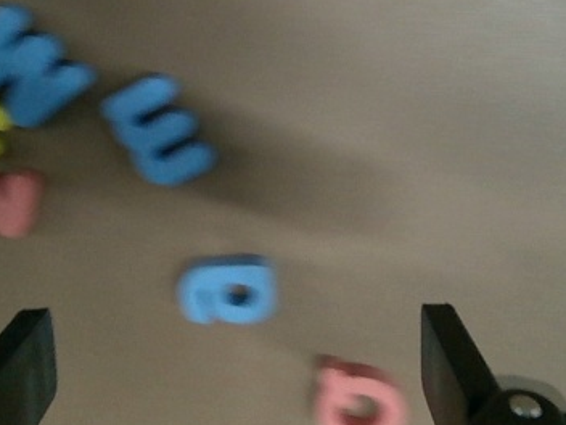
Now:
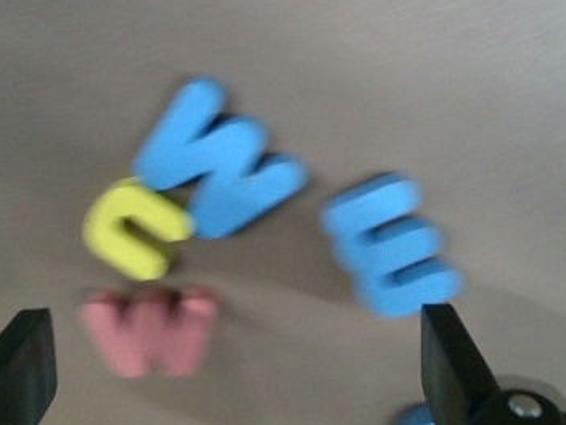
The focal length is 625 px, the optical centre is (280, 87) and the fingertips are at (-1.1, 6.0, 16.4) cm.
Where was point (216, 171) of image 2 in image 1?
[22, 75]
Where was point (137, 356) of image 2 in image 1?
out of view
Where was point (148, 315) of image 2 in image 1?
out of view
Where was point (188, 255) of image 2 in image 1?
[13, 142]
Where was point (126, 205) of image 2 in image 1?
out of view
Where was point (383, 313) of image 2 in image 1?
[154, 179]
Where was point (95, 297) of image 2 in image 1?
out of view
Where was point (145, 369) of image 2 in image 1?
out of view
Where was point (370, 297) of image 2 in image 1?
[144, 167]
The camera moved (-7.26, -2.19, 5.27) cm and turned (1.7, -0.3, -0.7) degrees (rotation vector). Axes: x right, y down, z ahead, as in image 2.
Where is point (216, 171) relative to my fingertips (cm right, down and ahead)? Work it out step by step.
Same point in image 1: (22, 75)
Lens distortion: small
Corrected for the turn = (22, 75) rotated by (-1.7, 0.3, 0.7) degrees = (26, 90)
Parallax in x = 26 - 216 = -190 px
Pixels from centre = 26 - 280 = -254 px
Depth = (focal length * move right - pixels from centre * move ahead) / parallax = (625 * (-7.26) - (-254) * 5.27) / (-190) = (-4537.5 - (-1338.58)) / (-190) = -3198.92 / (-190) = 16.8 cm
Right of the camera = (x - centre x) * depth / focal length = (216 - 280) * 16.8 / 625 = -1.7 cm
Down from the camera = (y - centre y) * depth / focal length = (171 - 87) * 16.8 / 625 = 2.3 cm
Offset = (right, down, depth) - fingertips = (-1.7, 2.3, 16.8) - (-1.1, 6.0, 16.4) = (-0.6, -3.7, 0.4) cm
Between the fingers? no
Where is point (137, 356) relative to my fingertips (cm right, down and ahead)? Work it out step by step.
Same point in image 1: out of view, so can't triangulate
Depth ≈ 18.0 cm
Right of the camera = (x - centre x) * depth / focal length = (137 - 280) * 18.0 / 625 = -4.1 cm
Down from the camera = (y - centre y) * depth / focal length = (356 - 87) * 18.0 / 625 = 7.7 cm
Offset = (right, down, depth) - fingertips = (-4.1, 7.7, 18.0) - (-1.1, 6.0, 16.4) = (-3.0, 1.7, 1.6) cm
Between the fingers? no
